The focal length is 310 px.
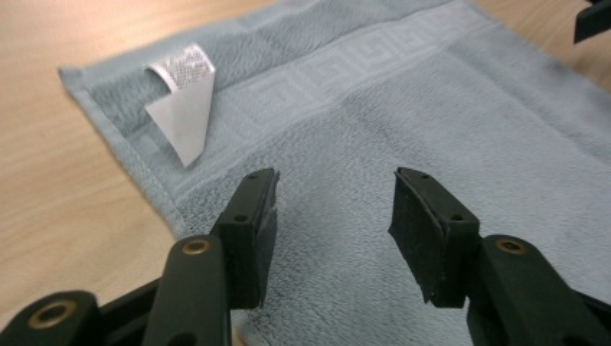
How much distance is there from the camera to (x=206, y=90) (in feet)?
0.574

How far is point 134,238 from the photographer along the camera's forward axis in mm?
129

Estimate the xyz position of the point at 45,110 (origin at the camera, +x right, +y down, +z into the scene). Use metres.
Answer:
(-0.127, -0.031, 0.152)

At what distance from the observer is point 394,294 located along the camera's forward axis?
0.137m

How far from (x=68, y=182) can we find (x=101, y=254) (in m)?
0.038

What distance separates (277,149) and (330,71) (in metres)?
0.079

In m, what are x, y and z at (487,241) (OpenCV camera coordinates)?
(0.040, 0.015, 0.068)

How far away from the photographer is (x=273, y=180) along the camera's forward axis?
103 mm

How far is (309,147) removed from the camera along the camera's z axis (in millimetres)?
174

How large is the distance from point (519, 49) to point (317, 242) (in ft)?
0.903

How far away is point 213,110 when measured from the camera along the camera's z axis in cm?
17.4

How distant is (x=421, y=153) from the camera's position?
0.619 feet

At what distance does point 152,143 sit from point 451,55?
231 mm

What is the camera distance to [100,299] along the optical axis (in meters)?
0.114

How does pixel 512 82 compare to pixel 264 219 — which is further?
pixel 512 82

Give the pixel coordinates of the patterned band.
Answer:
(339, 68)

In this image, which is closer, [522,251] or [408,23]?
[522,251]
